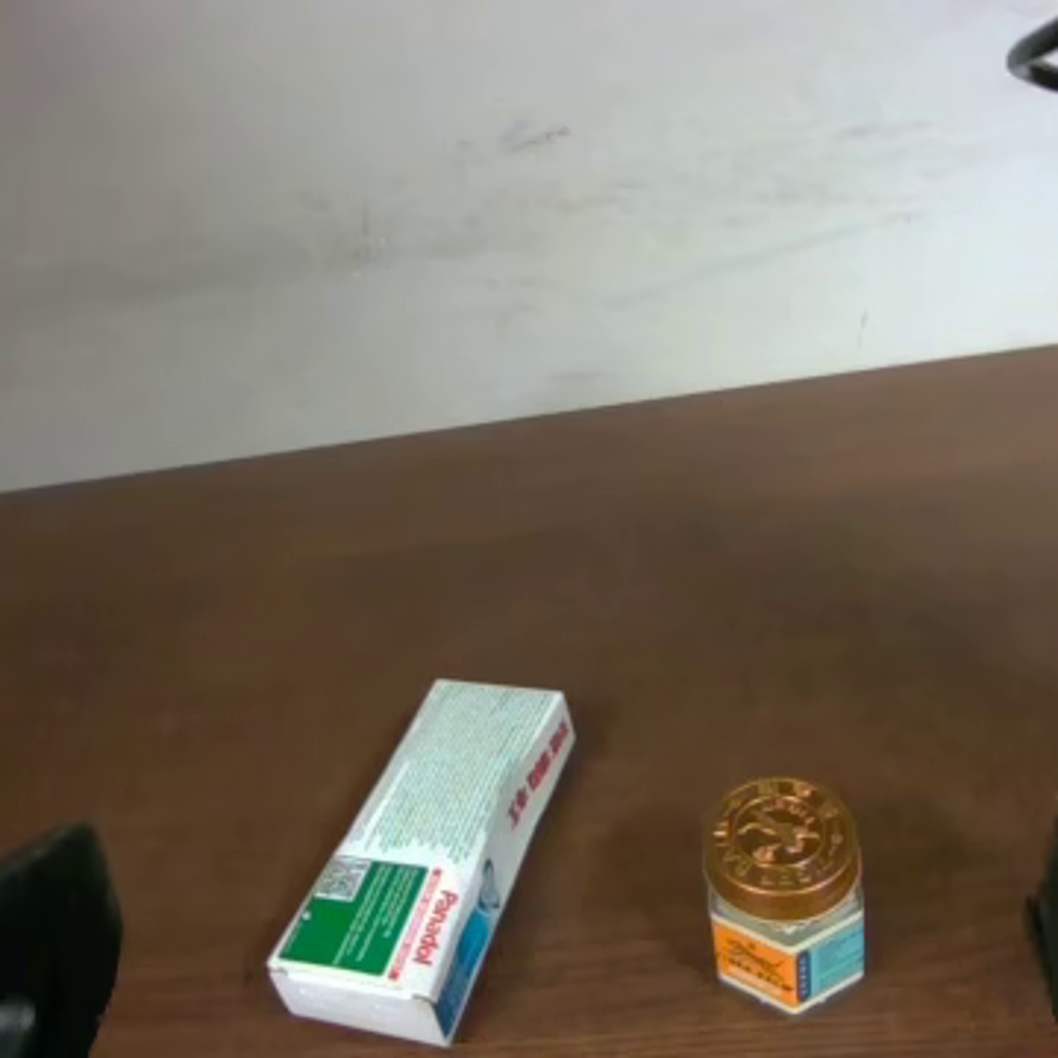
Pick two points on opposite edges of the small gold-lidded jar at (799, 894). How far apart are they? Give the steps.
True size ≈ 3.7 cm
Edges: (710, 899), (860, 892)
Apparent size = √((860 − 710)² + (899 − 892)²) = 150 px
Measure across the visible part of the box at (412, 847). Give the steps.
True size ≈ 5.1 cm
Edges: (355, 824), (509, 888)
Apparent size = √((509 − 355)² + (888 − 824)²) = 167 px
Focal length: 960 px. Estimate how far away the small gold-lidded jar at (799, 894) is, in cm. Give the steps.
Distance = focal length × true size ÷ apparent size = 960 × 3.7 ÷ 150 = 23.7 cm
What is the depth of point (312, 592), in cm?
48.1
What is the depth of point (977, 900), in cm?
27.1
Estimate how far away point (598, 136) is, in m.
0.547
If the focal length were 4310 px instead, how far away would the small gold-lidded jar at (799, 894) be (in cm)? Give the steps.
Distance = focal length × true size ÷ apparent size = 4310 × 3.7 ÷ 150 = 106.3 cm
